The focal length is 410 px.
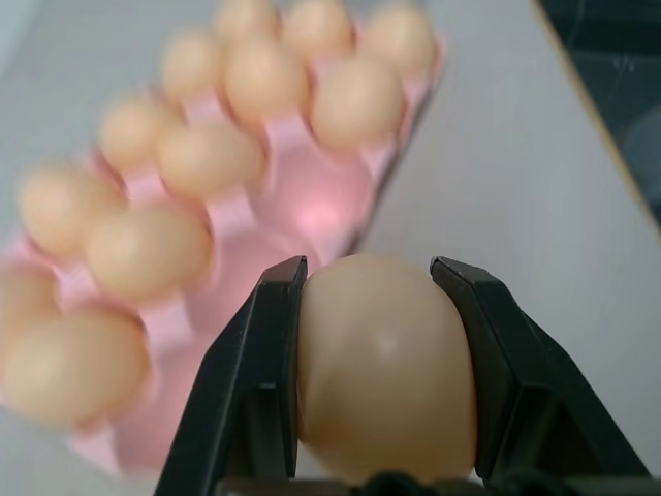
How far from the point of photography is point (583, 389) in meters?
0.064

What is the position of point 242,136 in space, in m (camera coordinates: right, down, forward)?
(-0.036, -0.046, 0.167)

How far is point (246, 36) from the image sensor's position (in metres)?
0.212

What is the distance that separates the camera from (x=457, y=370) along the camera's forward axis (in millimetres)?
75

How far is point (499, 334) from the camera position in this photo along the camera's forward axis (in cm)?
6.9

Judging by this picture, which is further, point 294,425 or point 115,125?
point 115,125

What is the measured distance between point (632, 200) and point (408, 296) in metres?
0.143

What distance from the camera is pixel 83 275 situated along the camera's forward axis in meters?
0.151

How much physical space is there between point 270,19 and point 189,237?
13.6 centimetres

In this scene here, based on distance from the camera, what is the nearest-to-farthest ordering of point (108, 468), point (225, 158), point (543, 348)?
point (543, 348)
point (108, 468)
point (225, 158)

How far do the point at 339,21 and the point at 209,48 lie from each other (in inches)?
2.57

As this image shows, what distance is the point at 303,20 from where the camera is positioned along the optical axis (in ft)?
0.653

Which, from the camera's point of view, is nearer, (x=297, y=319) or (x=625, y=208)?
(x=297, y=319)

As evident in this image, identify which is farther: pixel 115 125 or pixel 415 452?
pixel 115 125

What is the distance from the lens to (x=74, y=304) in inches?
5.65

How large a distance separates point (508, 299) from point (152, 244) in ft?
0.384

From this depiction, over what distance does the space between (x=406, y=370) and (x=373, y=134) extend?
10.9 centimetres

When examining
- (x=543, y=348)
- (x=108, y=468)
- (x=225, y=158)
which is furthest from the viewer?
(x=225, y=158)

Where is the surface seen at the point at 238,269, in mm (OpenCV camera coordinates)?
(-35, 7, 155)

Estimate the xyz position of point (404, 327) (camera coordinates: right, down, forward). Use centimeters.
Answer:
(1.4, 1.5, 7.7)

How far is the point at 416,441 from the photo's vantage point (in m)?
0.072

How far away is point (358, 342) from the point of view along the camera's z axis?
0.251 feet

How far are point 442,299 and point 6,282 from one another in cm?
16.1
